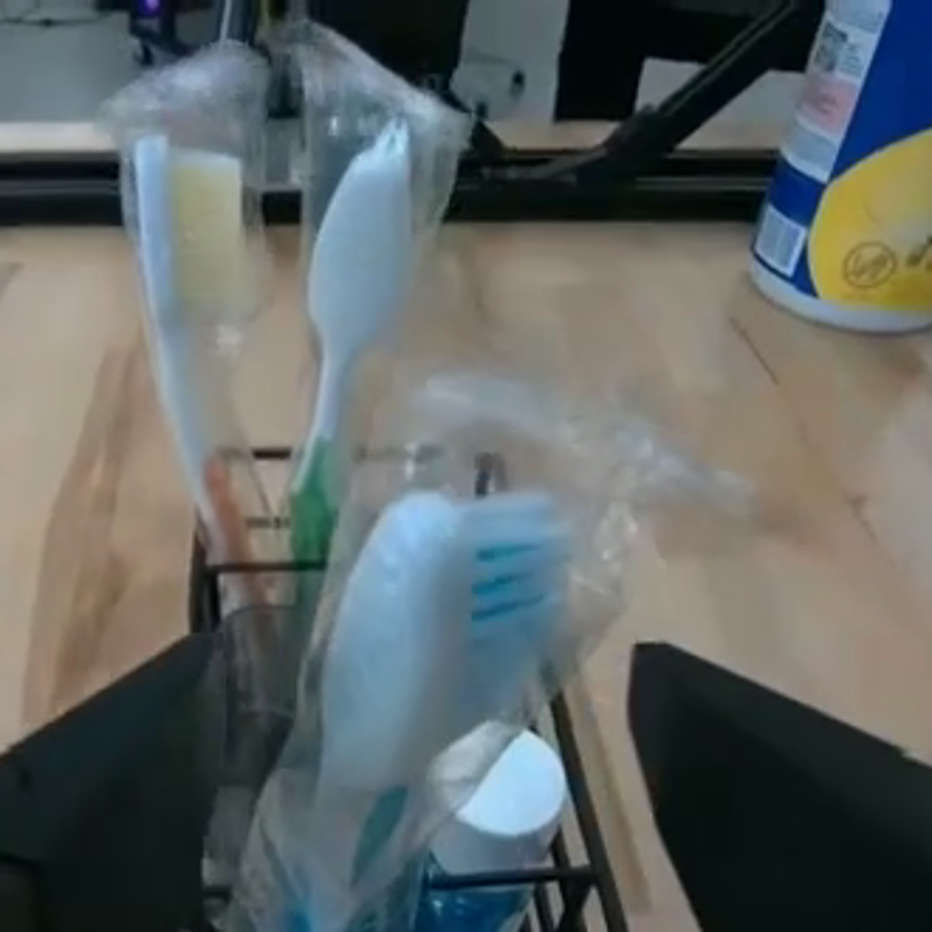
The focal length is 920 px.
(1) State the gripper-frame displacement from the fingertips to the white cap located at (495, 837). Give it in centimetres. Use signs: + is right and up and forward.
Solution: +1.8, -5.8, +4.3
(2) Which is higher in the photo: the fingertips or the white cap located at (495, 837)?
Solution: the fingertips
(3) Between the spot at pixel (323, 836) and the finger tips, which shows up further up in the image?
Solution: the finger tips
